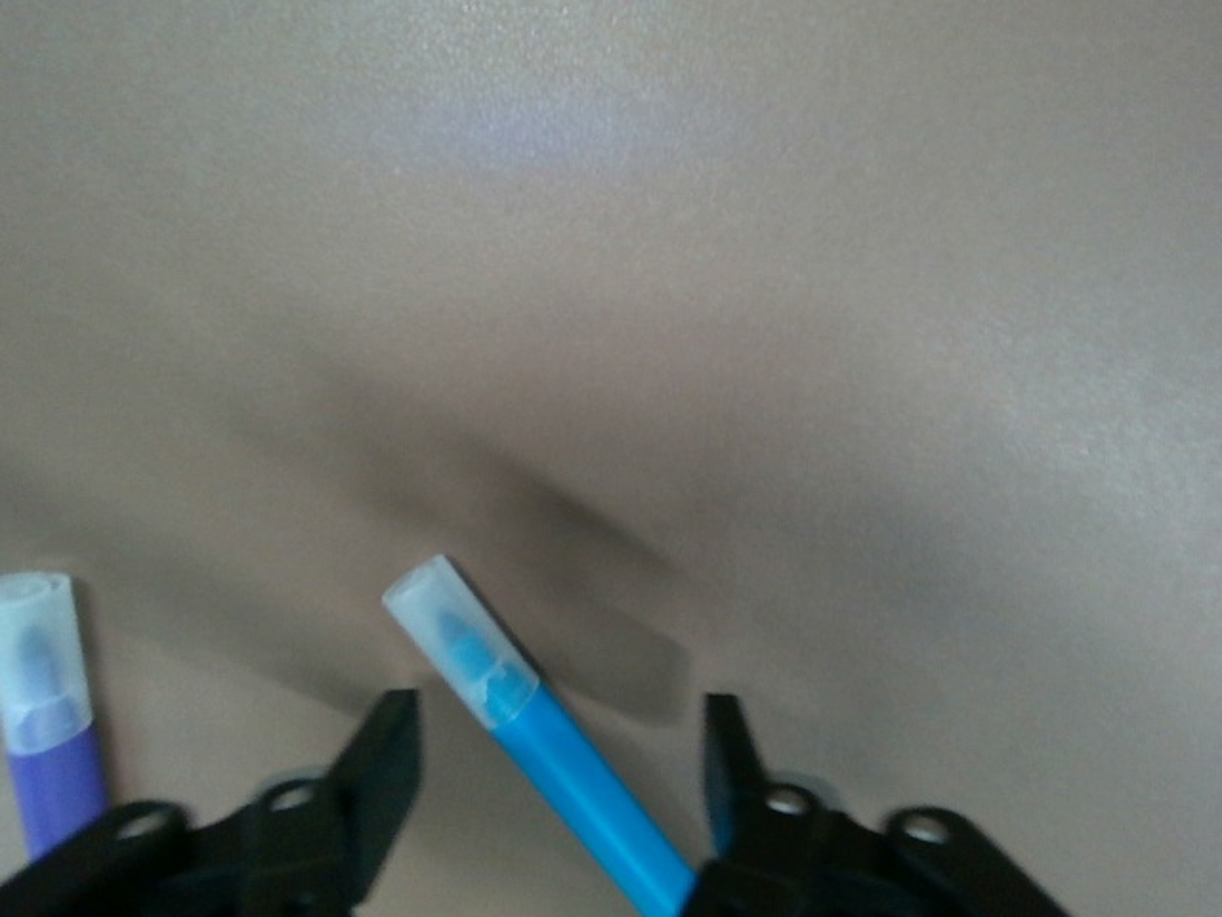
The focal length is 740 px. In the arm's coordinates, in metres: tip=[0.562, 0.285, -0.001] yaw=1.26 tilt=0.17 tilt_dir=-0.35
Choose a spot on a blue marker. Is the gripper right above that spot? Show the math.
Blue marker: at (545, 747)
Spot straight below the gripper: (566, 730)
Error right in the image: about -0.004 m
Error up in the image: about 0.000 m
Image right, in the arm's axes = (cos(yaw), sin(yaw)) = (cos(1.26), sin(1.26)) = (0.306, 0.952)
Image up, in the arm's axes = (-sin(yaw), cos(yaw)) = (-0.952, 0.306)
Move = error right * image right + error up * image up = -0.004 * (0.306, 0.952) + 0.000 * (-0.952, 0.306) = (-0.001, -0.004) m
Target = tip + move = (0.562, 0.285) + (-0.001, -0.004) = (0.561, 0.281) m
Distance to move = sqrt((-0.001)^2 + (-0.004)^2) = 0.004 m
Lined up (within 0.02 m)? 0.004 < 0.02, so yes
